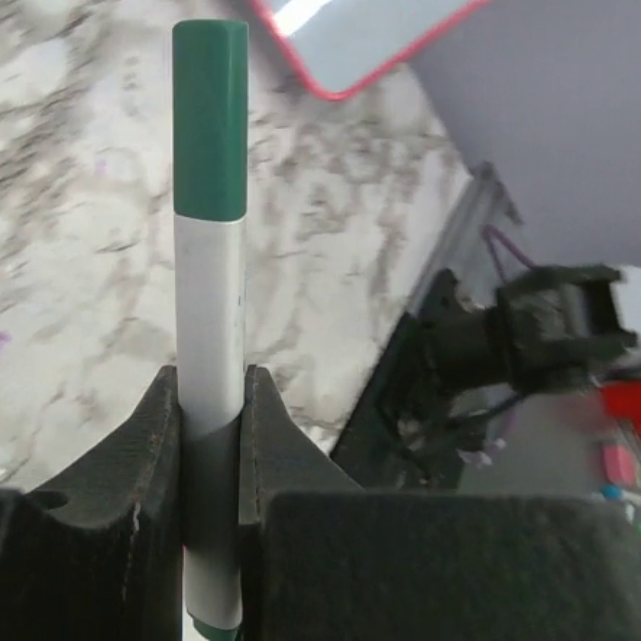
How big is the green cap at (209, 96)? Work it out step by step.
True size ≈ 2.8 cm
Edge pixels: (209, 20), (209, 220)
Size in pixels = 220 − 20 = 200 px
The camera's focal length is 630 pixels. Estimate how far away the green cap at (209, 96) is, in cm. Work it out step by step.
Distance = focal length × true size / size in pixels = 630 × 2.8 / 200 = 8.8 cm
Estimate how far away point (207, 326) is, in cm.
10.4
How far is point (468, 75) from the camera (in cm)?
68.7
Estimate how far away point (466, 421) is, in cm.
53.0
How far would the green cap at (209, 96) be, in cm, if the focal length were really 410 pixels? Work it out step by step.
Distance = focal length × true size / size in pixels = 410 × 2.8 / 200 = 5.7 cm
